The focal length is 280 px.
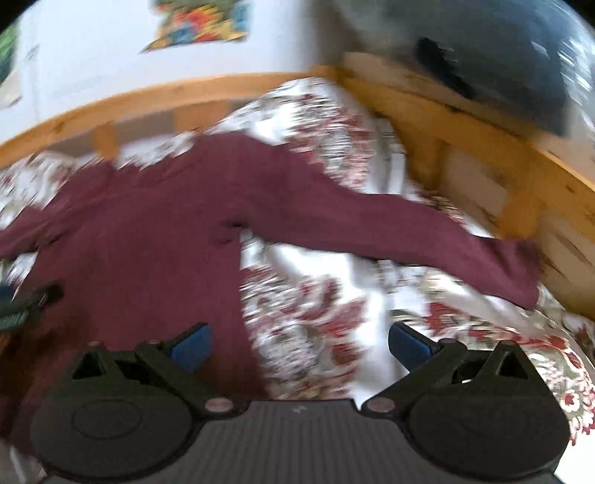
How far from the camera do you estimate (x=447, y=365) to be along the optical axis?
0.070 metres

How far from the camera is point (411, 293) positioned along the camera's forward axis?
21.7cm

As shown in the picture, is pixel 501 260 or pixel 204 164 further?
pixel 204 164

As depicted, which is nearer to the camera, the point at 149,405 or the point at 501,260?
the point at 149,405

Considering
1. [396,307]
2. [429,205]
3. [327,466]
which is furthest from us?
[429,205]

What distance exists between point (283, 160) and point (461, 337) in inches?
11.87

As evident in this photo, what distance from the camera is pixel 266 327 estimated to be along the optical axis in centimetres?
26.2

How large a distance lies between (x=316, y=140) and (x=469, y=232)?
25.4 centimetres

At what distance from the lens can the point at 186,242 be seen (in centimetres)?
32.7

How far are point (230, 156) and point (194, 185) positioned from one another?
7.1 centimetres

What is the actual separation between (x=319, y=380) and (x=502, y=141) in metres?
0.336

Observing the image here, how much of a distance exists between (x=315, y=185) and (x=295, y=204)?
0.118 ft

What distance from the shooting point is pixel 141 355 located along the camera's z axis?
0.075m

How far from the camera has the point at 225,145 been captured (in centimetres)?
41.1

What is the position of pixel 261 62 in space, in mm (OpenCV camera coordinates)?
(-90, -456, 520)

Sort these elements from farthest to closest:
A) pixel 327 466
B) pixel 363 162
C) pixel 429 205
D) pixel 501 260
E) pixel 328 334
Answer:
1. pixel 363 162
2. pixel 429 205
3. pixel 501 260
4. pixel 328 334
5. pixel 327 466

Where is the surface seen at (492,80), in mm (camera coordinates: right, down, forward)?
(194, -181, 184)

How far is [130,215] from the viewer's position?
345 mm

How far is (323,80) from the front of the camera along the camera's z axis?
43.4 cm

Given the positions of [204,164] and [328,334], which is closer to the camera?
[328,334]

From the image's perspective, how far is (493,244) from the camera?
0.278m

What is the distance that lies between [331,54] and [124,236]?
2.031 feet

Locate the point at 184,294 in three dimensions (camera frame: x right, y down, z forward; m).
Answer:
(-0.127, 0.038, 0.282)
